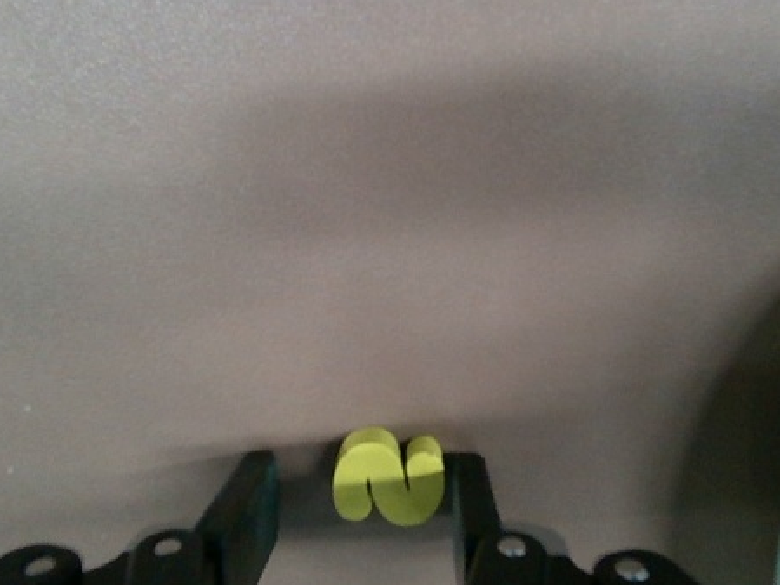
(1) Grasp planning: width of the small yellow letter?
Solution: 0.024 m
